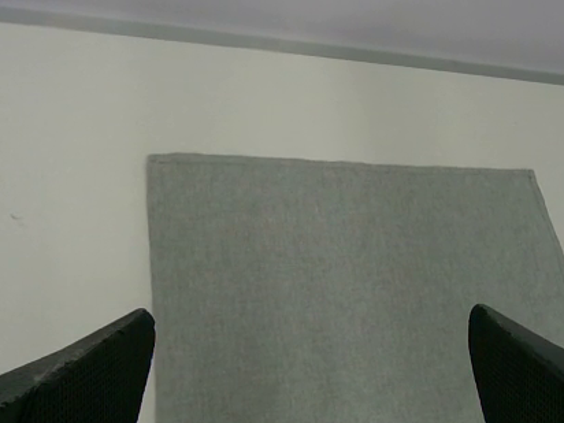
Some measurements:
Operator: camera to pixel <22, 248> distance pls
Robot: 48.8 cm, roughly.
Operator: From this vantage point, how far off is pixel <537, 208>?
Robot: About 67.1 cm.
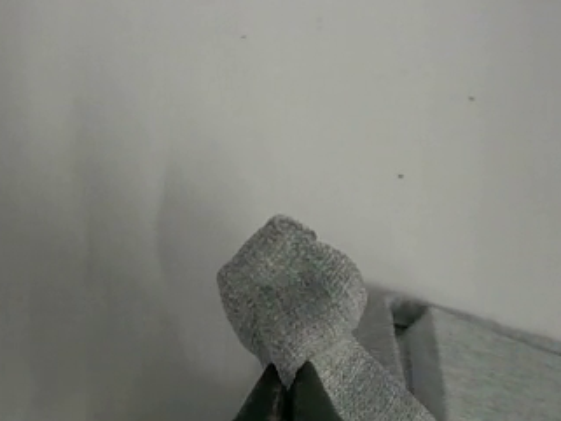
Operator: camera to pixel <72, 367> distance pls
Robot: 14.7 cm, roughly.
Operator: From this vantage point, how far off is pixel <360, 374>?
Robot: About 14.5 cm.
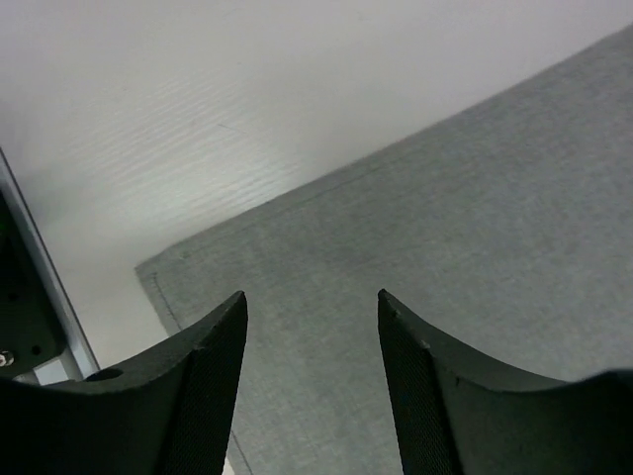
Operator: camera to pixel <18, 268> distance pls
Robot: 26.5 cm, roughly.
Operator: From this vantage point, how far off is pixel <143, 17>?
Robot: About 28.1 cm.
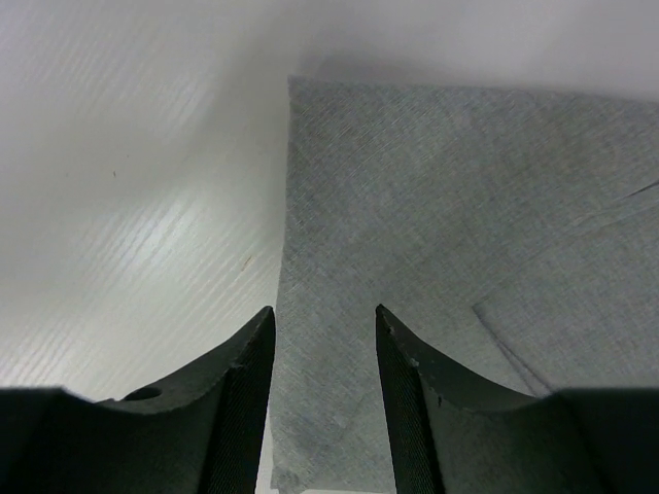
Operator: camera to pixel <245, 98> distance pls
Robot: 20.6 cm, roughly.
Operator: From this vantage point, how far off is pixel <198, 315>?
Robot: About 23.5 cm.
